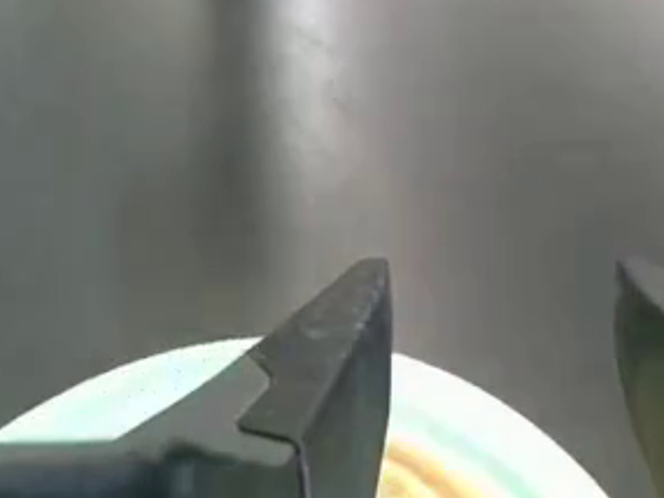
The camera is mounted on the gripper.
Do you think the point at 569,492 or the point at 406,29 is closer to the camera?
(A) the point at 406,29 (B) the point at 569,492
B
quick q: the point at 362,310 under 20 centimetres from the cam?
(A) No (B) Yes
B
What is the depth value of the point at 26,261?
(A) 35.9 centimetres (B) 328.6 centimetres (C) 157.0 centimetres (D) 75.0 centimetres
A
